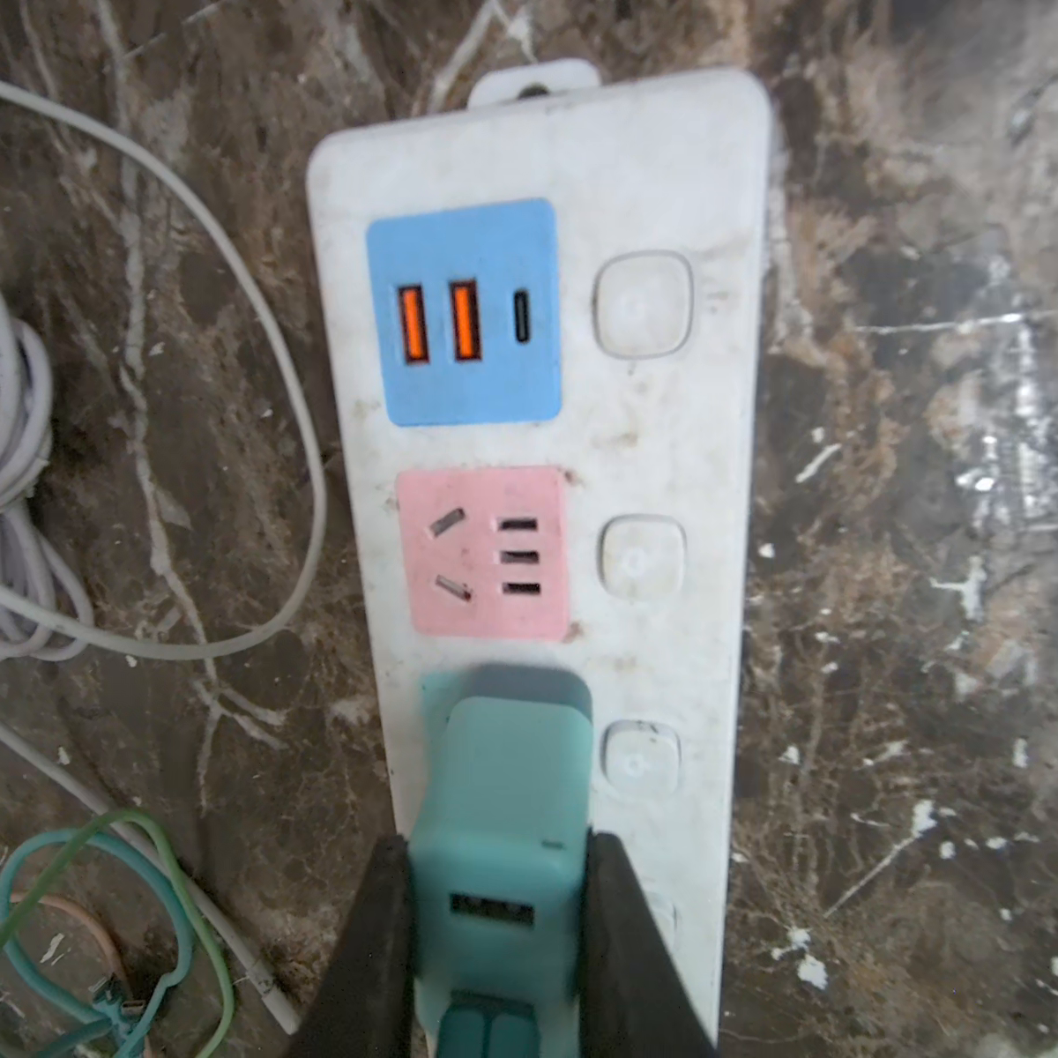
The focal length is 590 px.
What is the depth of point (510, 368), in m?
0.103
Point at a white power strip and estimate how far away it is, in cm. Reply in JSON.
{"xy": [540, 233], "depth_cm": 9.6}
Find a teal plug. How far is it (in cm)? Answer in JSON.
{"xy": [476, 846], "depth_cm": 7.9}
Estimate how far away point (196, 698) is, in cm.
18.9
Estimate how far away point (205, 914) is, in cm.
21.6
